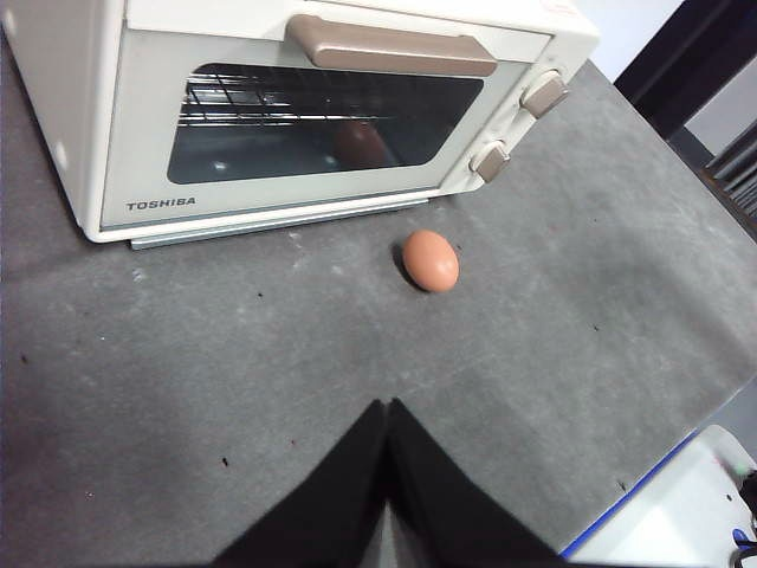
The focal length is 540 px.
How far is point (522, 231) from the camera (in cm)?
59.0
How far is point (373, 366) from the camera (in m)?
0.40
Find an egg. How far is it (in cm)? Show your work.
Position in the image: (429, 259)
Edges: (407, 238), (454, 285)
Size in pixels = √((454 − 407)² + (285 − 238)²) = 66 px
Actual size ≈ 5.7 cm
Depth = focal length × actual size ÷ size in pixels = 540 × 5.7 ÷ 66 = 46.6 cm
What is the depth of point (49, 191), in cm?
36.1
